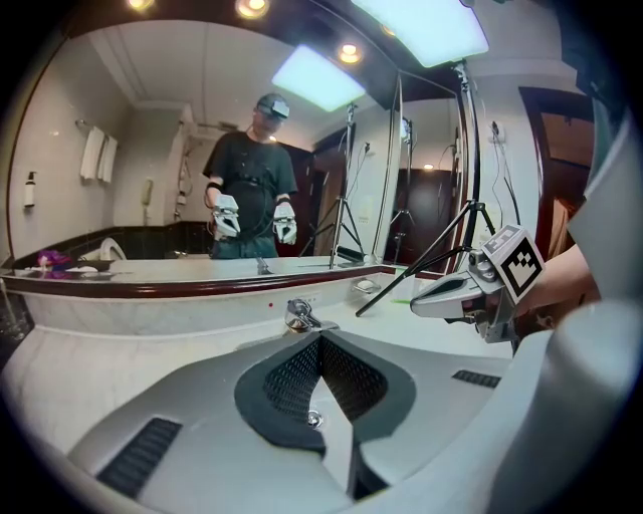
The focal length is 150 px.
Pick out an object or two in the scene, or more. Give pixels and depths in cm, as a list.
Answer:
- faucet [298,317]: 28.0 cm

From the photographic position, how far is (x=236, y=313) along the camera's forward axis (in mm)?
315

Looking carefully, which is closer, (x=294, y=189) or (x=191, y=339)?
(x=191, y=339)

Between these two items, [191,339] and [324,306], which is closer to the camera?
[191,339]

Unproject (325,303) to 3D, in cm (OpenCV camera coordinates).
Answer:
(1.9, 15.8, 47.5)

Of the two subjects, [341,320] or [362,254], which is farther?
[362,254]

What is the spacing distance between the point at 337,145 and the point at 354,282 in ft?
5.20

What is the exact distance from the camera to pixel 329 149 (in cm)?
151.4

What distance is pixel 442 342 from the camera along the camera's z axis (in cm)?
34.5

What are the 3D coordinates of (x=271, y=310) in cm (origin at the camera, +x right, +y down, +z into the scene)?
(-12.3, 14.5, 37.0)

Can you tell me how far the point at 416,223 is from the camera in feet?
2.58

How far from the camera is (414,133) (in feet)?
2.34

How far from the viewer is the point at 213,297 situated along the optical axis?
274mm

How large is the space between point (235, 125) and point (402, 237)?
7.049 feet

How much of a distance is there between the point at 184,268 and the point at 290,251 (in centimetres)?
70.7

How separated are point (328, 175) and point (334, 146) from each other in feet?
1.11

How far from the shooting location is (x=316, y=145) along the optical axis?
5.171 feet

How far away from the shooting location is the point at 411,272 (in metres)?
0.40
